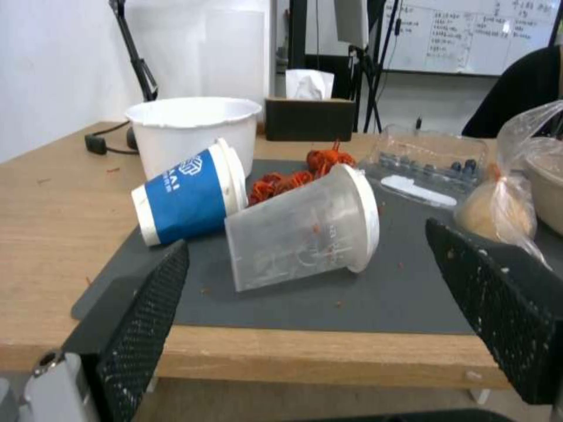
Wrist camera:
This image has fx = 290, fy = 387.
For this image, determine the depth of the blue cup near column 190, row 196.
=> The blue cup near column 190, row 196 sits about 33.4 centimeters away.
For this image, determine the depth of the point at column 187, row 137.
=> The point at column 187, row 137 sits about 41.2 centimeters away.
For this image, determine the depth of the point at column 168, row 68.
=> The point at column 168, row 68 sits about 78.6 centimeters away.
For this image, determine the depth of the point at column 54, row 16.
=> The point at column 54, row 16 sits about 74.1 centimeters away.
